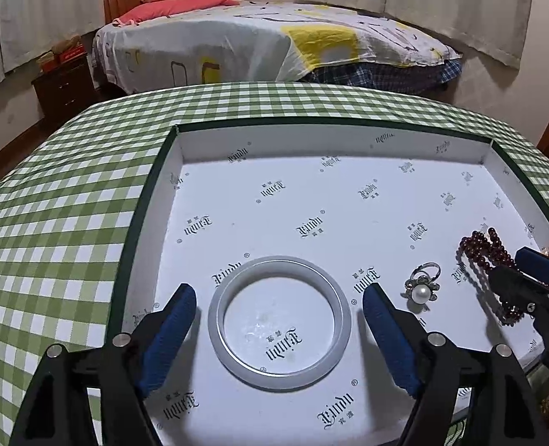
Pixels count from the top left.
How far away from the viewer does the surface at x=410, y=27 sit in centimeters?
roughly 105.7 cm
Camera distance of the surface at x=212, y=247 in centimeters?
roughly 15.1 cm
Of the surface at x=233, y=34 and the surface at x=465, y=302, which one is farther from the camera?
the surface at x=233, y=34
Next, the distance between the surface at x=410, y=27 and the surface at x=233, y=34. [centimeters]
roughly 136.6 cm
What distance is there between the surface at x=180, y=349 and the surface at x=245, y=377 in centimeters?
roughly 3.5 cm
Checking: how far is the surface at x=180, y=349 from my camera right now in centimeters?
roughly 11.1 cm
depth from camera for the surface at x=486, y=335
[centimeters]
roughly 10.9 cm
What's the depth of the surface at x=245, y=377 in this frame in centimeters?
roughly 10.2 cm
